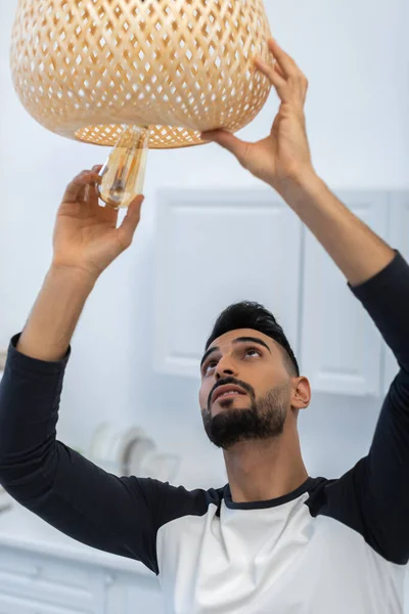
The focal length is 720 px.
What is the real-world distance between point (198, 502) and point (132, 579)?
1005 millimetres

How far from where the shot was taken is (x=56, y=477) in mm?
1195

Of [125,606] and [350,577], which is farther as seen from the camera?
[125,606]

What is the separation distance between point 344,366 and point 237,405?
0.96m

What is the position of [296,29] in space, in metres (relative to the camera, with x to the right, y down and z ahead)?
(0.32, -0.98, 2.54)

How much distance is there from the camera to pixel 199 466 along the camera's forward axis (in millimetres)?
2684

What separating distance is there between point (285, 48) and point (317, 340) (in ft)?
3.52

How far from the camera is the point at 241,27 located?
675 millimetres

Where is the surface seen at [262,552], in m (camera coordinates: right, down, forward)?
(0.09, 0.40, 1.17)

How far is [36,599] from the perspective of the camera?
2344 millimetres

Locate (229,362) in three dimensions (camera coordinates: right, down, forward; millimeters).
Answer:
(48, 106, 1366)

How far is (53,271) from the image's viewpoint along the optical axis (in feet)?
3.53

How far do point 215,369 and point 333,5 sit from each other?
65.7 inches

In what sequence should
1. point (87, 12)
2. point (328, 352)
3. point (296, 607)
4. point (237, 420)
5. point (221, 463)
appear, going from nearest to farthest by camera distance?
1. point (87, 12)
2. point (296, 607)
3. point (237, 420)
4. point (328, 352)
5. point (221, 463)

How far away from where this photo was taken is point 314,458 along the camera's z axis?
98.7 inches

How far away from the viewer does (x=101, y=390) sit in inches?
113

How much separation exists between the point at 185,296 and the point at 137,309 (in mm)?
478

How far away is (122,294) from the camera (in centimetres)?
281

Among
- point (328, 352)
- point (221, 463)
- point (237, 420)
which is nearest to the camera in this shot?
point (237, 420)

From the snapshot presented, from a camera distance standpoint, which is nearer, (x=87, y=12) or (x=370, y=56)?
(x=87, y=12)

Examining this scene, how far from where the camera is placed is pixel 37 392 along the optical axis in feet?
3.54

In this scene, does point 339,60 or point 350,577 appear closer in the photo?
point 350,577

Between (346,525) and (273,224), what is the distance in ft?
4.16
